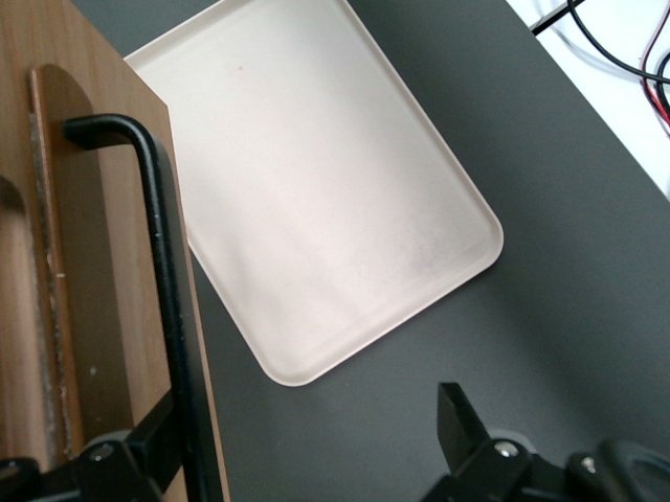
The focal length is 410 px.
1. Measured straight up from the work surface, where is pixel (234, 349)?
0 mm
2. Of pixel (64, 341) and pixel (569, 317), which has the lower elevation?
pixel (569, 317)
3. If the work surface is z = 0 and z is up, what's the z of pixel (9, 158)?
282 mm
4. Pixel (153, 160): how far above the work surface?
270 mm
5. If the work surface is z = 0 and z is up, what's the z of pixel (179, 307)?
274 mm
